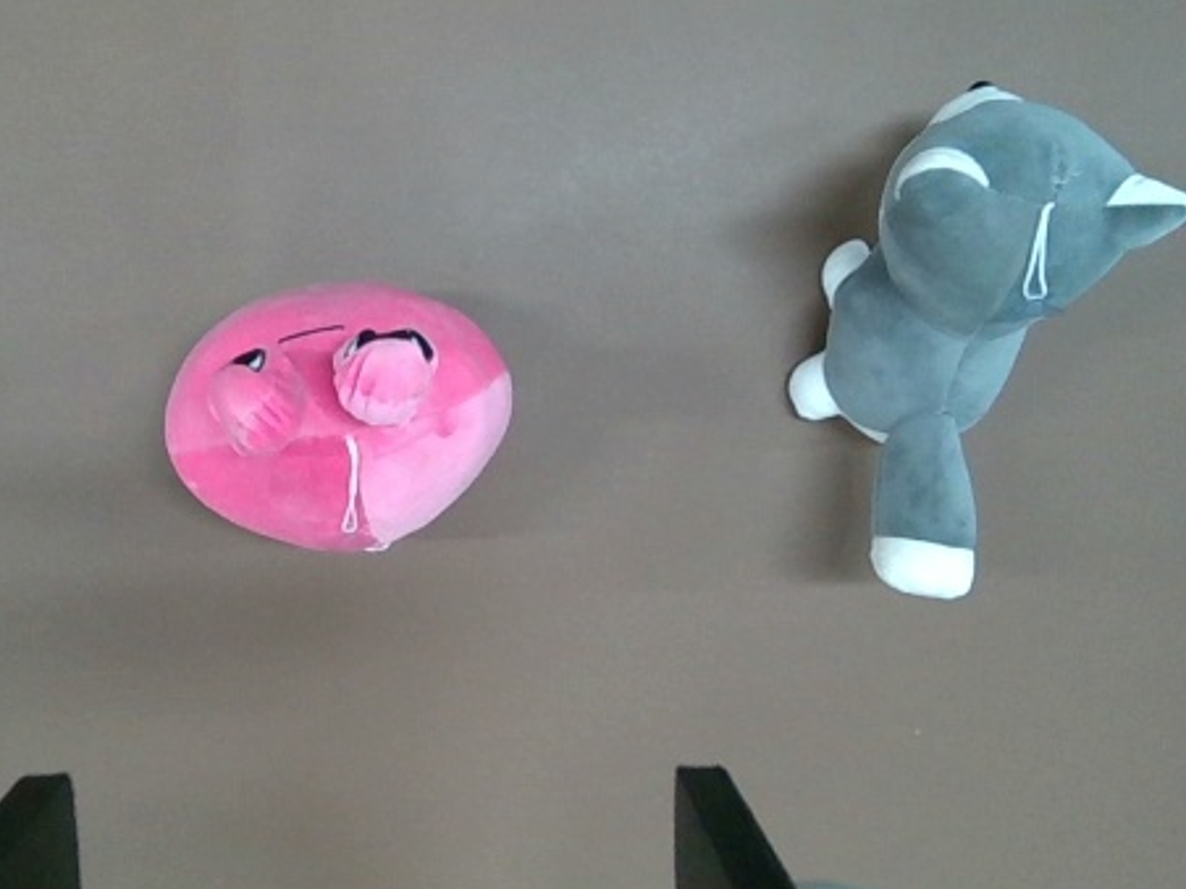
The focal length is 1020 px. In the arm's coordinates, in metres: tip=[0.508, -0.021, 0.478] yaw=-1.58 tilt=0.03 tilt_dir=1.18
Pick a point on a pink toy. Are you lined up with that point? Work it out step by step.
Pink toy: pixel (339, 444)
Where the gripper would land: (434, 461)
Error right in the picture ≈ -0.045 m
Error up in the picture ≈ 0.012 m
Picture right, in the arm's axes = (cos(yaw), sin(yaw)) = (cos(-1.58), sin(-1.58)) = (-0.009, -1.000)
Picture up, in the arm's axes = (-sin(yaw), cos(yaw)) = (1.000, -0.009)
Move = error right × picture right + error up × picture up = -0.045 × (-0.009, -1.000) + 0.012 × (1.000, -0.009) = (0.012, 0.045) m
Target = tip + move = (0.508, -0.021) + (0.012, 0.045) = (0.520, 0.024) m
Length of the move = √(0.012² + 0.045²) = 0.047 m
Lined up (within 0.02 m)? 0.047 ≥ 0.02, so no
